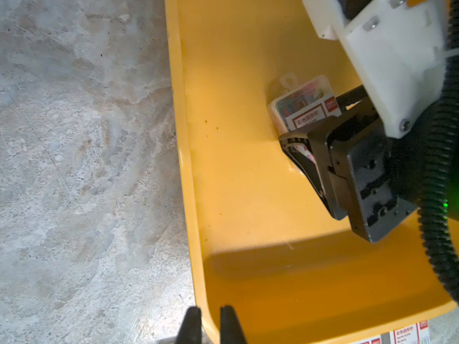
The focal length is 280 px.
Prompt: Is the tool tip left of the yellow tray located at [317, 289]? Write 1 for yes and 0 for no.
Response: 1

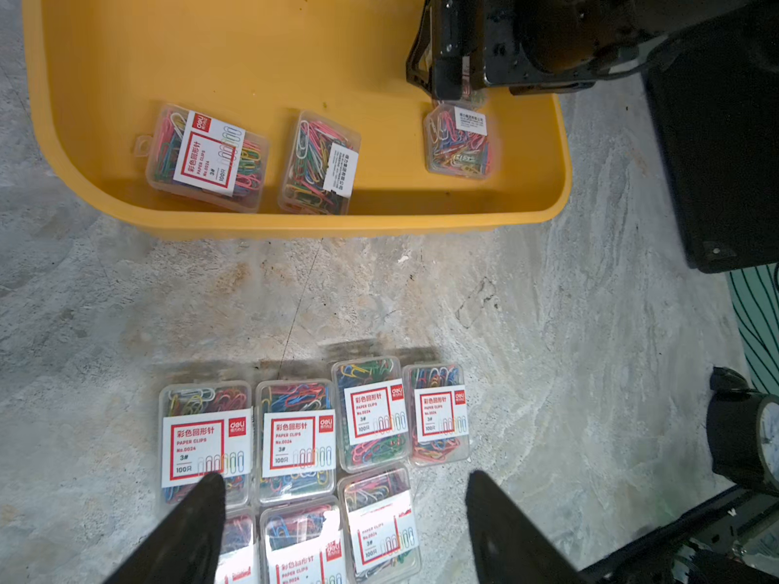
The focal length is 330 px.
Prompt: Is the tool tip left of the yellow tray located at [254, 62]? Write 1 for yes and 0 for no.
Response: 0

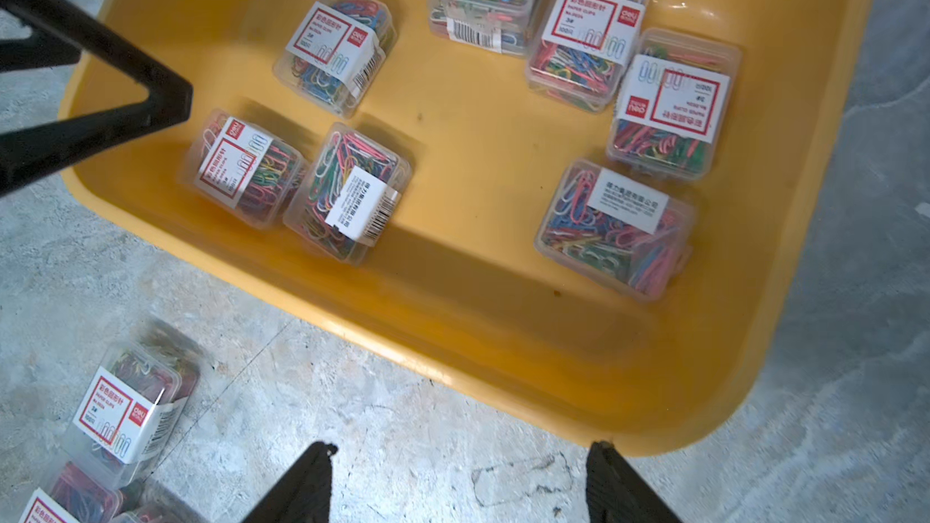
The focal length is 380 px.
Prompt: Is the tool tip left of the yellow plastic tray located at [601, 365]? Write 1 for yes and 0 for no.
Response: 1

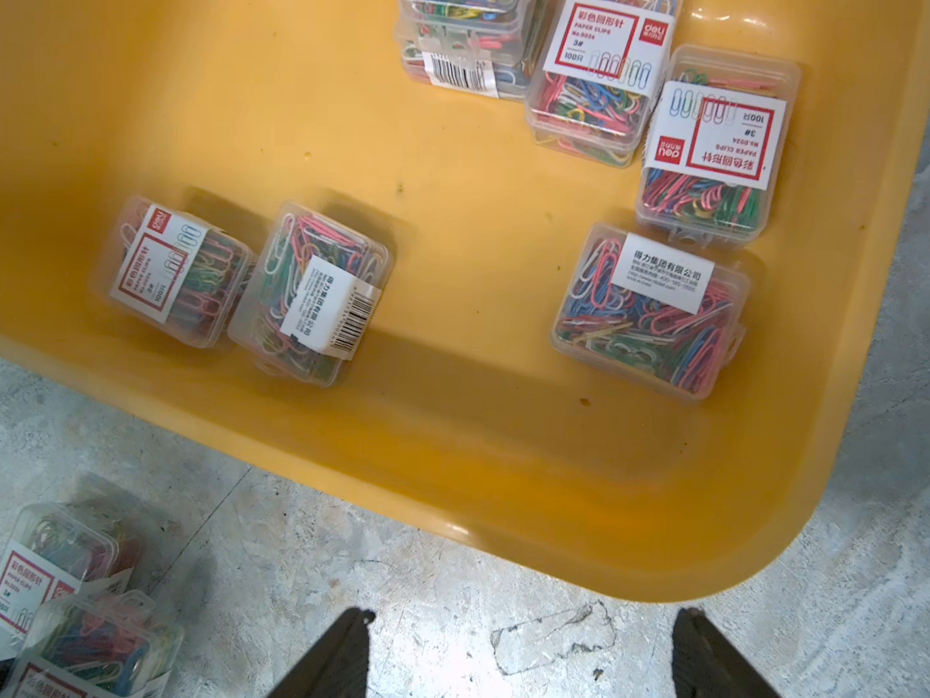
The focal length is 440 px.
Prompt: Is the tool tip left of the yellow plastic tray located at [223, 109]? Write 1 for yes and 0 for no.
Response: 0

